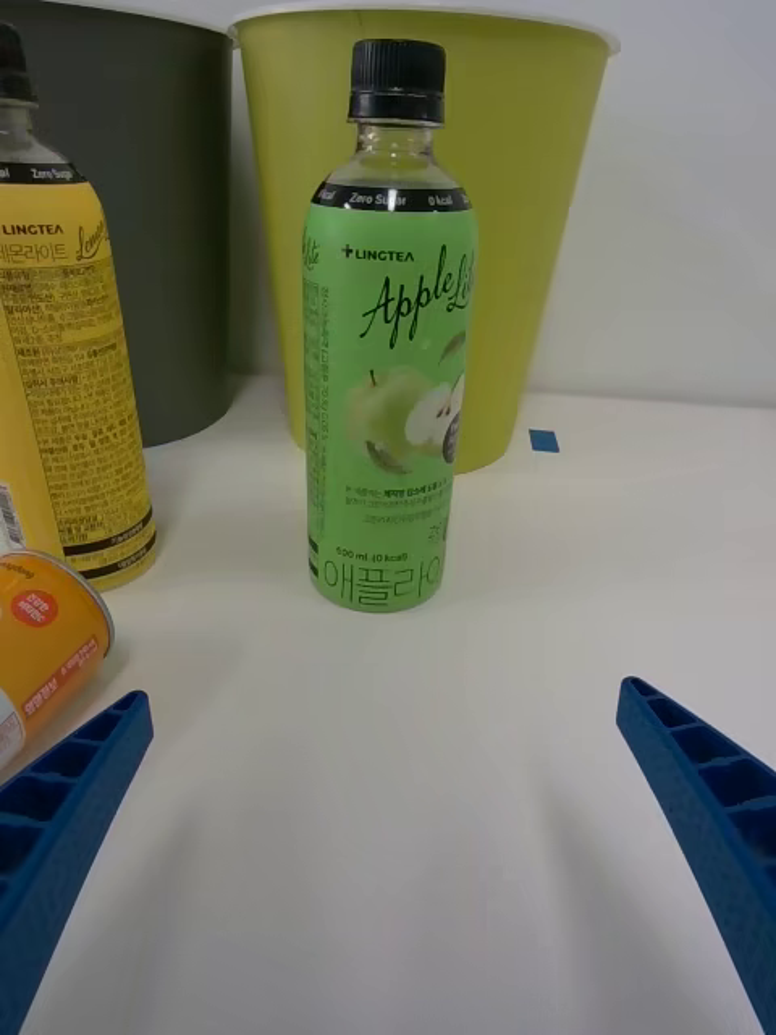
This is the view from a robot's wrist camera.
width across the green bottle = 6 centimetres
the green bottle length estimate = 20 centimetres
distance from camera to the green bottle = 20 centimetres
